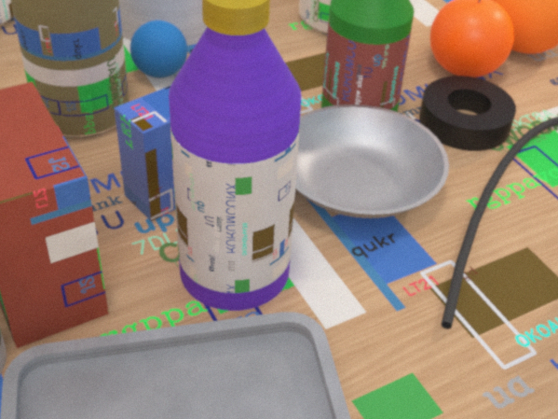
the surface at (183, 204) to the can at (70, 27) straight line - 157 millimeters.
the surface at (428, 330) to the bottle at (235, 152) straight line - 157 millimeters.
the surface at (224, 198) to the surface at (41, 292) straight line - 105 millimeters.
the surface at (333, 65) to the surface at (232, 265) straight line - 193 millimeters.
the bottle at (235, 152) vs the surface at (428, 330) farther - The surface at (428, 330).
the can at (70, 27) depth value - 493 millimeters.
the surface at (41, 292) z-depth - 407 millimeters.
